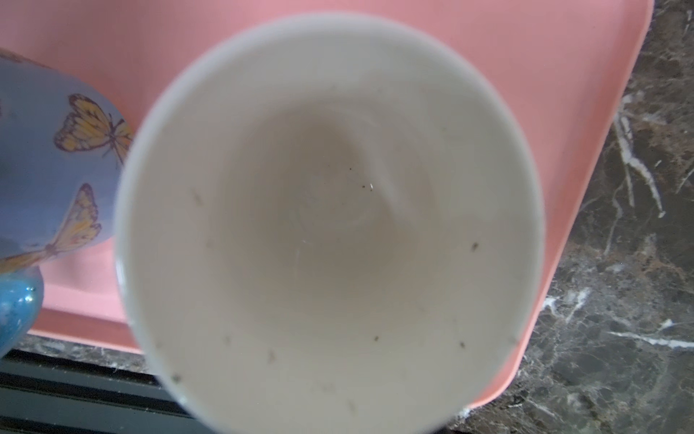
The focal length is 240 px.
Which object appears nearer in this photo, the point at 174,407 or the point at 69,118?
the point at 69,118

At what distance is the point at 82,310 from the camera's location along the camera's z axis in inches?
5.72

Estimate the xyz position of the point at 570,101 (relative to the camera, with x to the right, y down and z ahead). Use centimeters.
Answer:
(13.6, -6.5, 14.7)

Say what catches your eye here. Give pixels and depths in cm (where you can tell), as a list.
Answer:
- blue mug [49, 169]
- white mug [330, 225]
- pink tray [582, 94]: 14.7 cm
- dark marble tabletop [619, 300]: 17.8 cm

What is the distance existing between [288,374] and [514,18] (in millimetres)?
197

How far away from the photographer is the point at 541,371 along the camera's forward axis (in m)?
0.183

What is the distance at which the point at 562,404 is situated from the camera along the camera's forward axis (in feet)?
0.624

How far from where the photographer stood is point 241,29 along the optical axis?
12.8cm

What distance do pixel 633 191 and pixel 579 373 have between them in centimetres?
13.1

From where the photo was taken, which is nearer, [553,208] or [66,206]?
[66,206]

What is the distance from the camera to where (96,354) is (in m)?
0.154

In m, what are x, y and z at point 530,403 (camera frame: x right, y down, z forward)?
(0.142, 0.135, 0.187)

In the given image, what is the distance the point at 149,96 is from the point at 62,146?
0.054m

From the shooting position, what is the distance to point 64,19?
4.78 inches

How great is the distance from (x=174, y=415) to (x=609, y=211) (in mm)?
322

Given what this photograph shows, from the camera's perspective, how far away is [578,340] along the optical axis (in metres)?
0.181

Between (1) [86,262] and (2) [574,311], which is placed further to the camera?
(2) [574,311]

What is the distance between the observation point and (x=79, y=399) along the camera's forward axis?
0.157 metres
